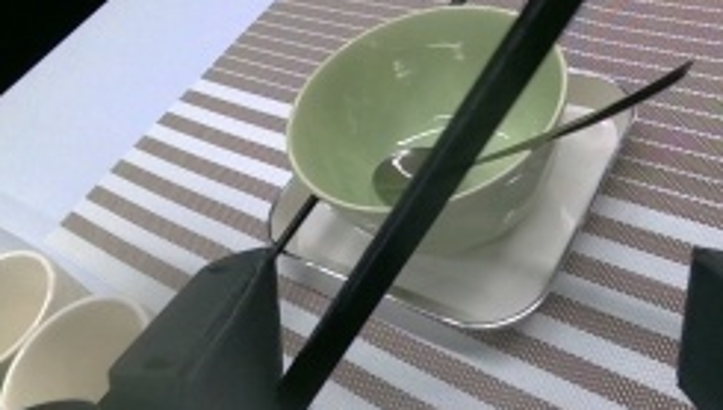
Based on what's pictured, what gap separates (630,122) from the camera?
291mm

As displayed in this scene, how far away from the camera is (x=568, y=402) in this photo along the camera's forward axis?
236 millimetres

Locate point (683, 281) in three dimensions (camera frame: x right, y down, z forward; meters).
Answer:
(0.132, 0.031, 0.251)

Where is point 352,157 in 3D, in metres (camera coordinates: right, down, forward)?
(-0.003, -0.022, 0.315)

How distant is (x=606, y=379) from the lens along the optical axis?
23.6 centimetres

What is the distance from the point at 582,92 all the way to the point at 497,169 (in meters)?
0.076

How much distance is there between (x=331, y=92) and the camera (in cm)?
30.9

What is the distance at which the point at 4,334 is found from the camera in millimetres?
308

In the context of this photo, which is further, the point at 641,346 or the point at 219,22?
the point at 219,22

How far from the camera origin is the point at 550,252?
0.277 metres

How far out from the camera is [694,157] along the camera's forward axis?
28.5 centimetres

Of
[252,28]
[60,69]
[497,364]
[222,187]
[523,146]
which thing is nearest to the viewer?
[523,146]

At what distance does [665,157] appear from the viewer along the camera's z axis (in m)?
0.290

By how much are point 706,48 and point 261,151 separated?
0.829ft

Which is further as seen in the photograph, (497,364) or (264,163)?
(264,163)

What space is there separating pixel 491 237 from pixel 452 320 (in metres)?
0.041

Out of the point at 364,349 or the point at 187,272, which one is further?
the point at 187,272

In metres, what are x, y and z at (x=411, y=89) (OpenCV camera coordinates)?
(0.026, -0.057, 0.323)

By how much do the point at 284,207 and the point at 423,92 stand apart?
0.091 metres

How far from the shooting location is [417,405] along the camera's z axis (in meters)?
0.257

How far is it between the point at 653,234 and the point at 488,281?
75 mm

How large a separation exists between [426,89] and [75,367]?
0.202 meters

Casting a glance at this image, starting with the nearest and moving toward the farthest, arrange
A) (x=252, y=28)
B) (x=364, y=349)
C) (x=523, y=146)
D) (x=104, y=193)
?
1. (x=523, y=146)
2. (x=364, y=349)
3. (x=104, y=193)
4. (x=252, y=28)
